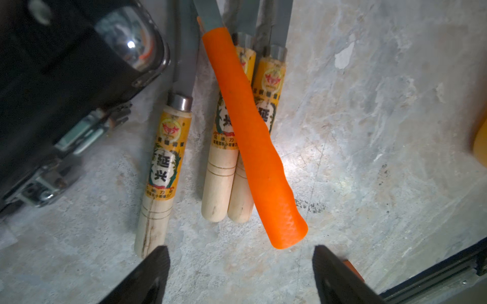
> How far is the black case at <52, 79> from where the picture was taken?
2.4 in.
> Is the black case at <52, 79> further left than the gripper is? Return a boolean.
True
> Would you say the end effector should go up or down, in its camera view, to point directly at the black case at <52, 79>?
Up.
